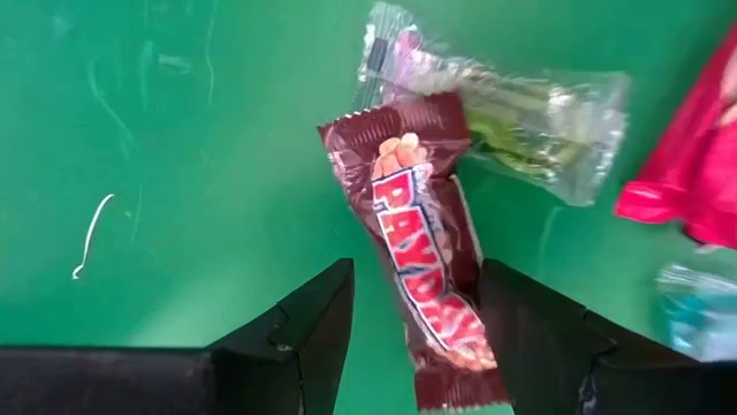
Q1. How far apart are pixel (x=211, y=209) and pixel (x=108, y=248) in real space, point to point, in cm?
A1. A string stretched from pixel (x=211, y=209) to pixel (x=108, y=248) would measure 4.7 cm.

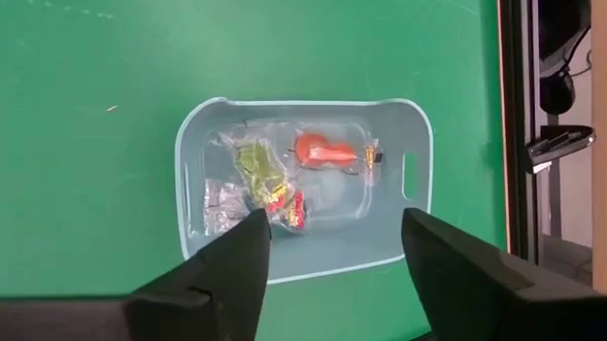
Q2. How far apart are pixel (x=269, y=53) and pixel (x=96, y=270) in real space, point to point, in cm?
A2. A string stretched from pixel (x=269, y=53) to pixel (x=96, y=270) would measure 18.4 cm.

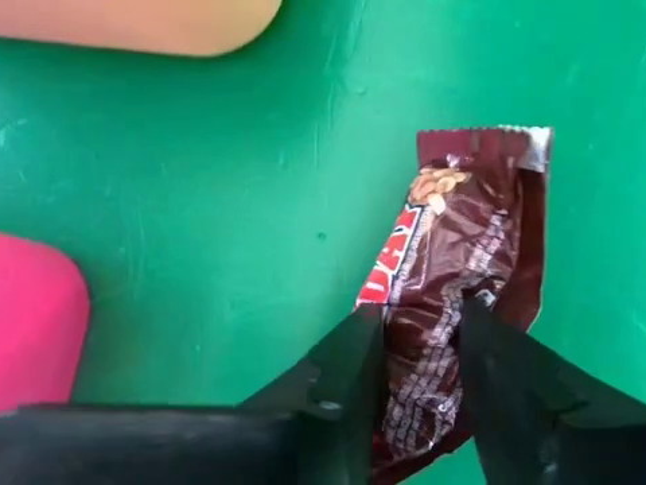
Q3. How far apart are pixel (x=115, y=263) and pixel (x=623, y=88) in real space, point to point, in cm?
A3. A string stretched from pixel (x=115, y=263) to pixel (x=623, y=88) would measure 14.9 cm.

